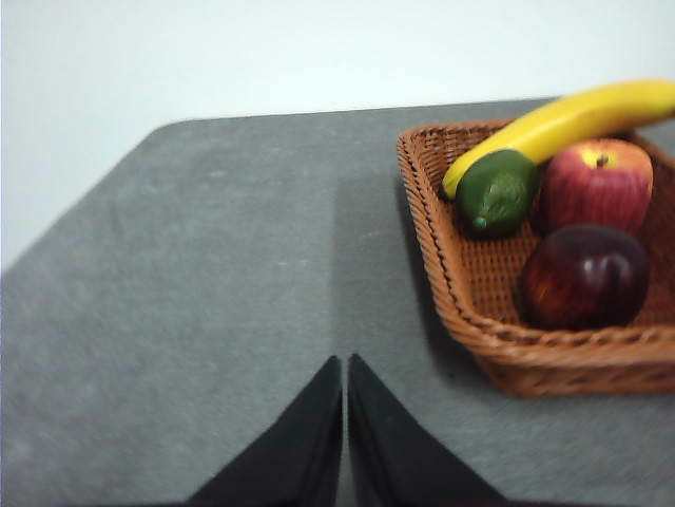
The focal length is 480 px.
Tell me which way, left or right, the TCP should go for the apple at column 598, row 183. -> Right, as far as I can tell.
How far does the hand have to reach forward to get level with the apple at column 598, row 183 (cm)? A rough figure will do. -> Approximately 20 cm.
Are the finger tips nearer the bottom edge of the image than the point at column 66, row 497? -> No.
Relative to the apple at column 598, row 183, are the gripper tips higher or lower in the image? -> The gripper tips are lower in the image.
